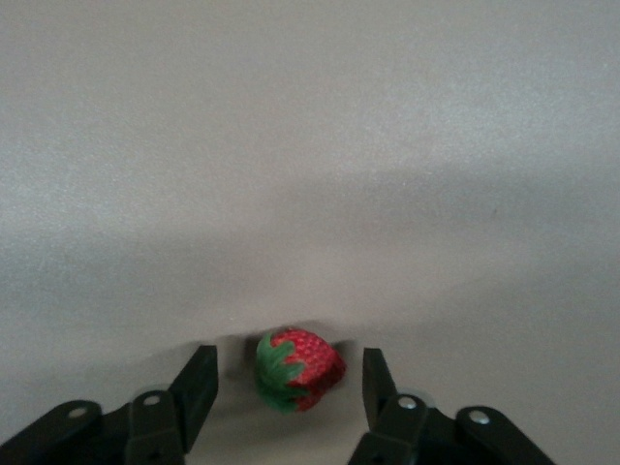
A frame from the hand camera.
Operator: Give your best guess for how wide the strawberry is.
Robot: 1.2 inches
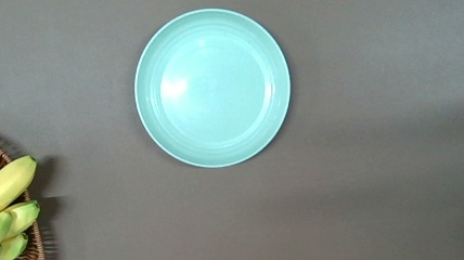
Operator: Give your best guess for how wide the plate at (213,72) is.
Robot: 7.8 inches
